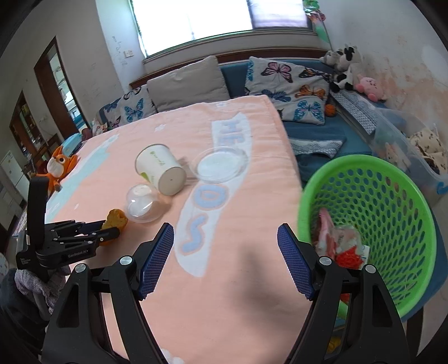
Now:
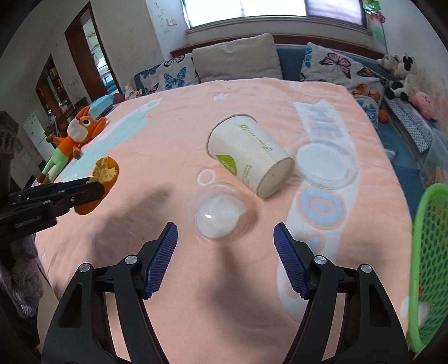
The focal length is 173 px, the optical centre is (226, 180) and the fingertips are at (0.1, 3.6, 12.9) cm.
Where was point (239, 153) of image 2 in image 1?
[148, 170]
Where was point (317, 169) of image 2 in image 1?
[210, 171]
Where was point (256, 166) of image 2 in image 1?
[156, 176]
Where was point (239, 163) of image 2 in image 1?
[149, 176]
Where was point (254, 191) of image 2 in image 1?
[159, 191]
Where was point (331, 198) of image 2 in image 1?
[218, 189]
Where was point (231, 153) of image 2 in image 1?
[145, 171]
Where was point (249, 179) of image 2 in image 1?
[155, 185]
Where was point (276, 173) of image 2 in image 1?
[174, 178]
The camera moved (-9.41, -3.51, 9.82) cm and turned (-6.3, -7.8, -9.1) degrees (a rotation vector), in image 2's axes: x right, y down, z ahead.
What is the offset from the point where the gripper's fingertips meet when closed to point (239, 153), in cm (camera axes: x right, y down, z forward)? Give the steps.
In image 1: (148, 170)
Lens distortion: too large to triangulate
Depth by eye: about 16.6 cm
Right of the camera = (x - centre x) * depth / focal length = (239 - 226) * 16.6 / 173 = 1.2 cm
Down from the camera = (y - centre y) * depth / focal length = (153 - 180) * 16.6 / 173 = -2.6 cm
Offset = (right, down, depth) - fingertips = (1.2, -2.6, 16.6) - (0.1, 3.6, 12.9) = (1.1, -6.2, 3.7) cm
Is that point where the fingertips would close? no
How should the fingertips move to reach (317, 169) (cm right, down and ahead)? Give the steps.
In image 1: (210, 171)
Lens distortion: too large to triangulate
Depth by eye: about 19.7 cm
Right of the camera: about 11.6 cm
Down from the camera: about -1.4 cm
Offset = (right, down, depth) - fingertips = (11.6, -1.4, 19.7) - (0.1, 3.6, 12.9) = (11.5, -5.0, 6.8) cm
Is that point where the fingertips would close? no
